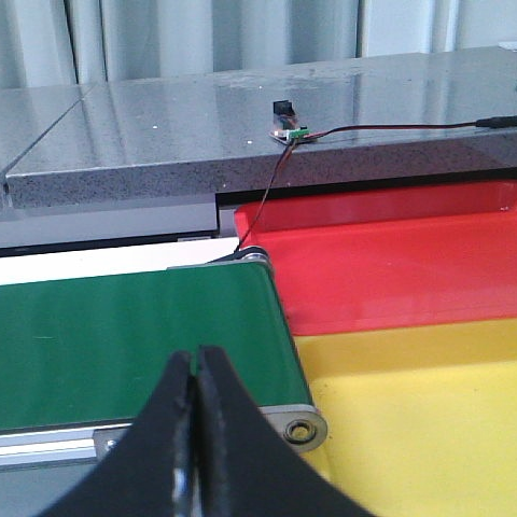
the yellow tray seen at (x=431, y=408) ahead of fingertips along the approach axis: 0.186 m
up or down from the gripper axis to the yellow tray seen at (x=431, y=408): Down
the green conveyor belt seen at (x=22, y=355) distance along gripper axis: 0.179 m
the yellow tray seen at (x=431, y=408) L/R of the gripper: Right
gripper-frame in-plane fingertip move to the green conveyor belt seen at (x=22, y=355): Left: 0.107 m and down: 0.104 m
